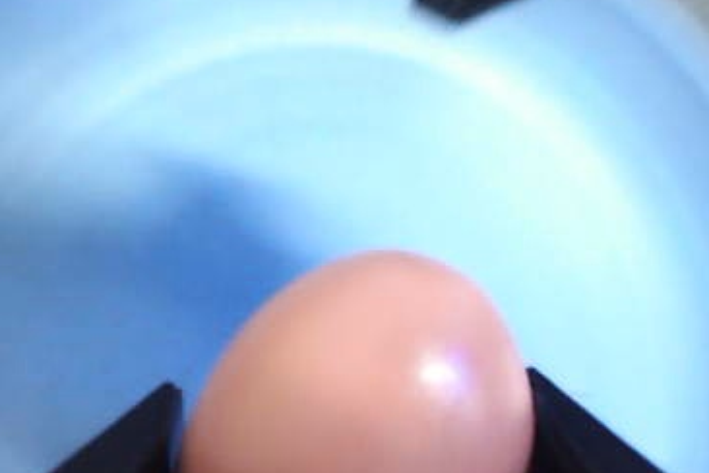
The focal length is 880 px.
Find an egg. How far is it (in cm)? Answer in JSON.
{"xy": [357, 450], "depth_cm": 9.2}
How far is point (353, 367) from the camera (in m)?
0.095
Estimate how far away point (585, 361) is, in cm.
21.1
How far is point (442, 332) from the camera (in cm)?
9.9
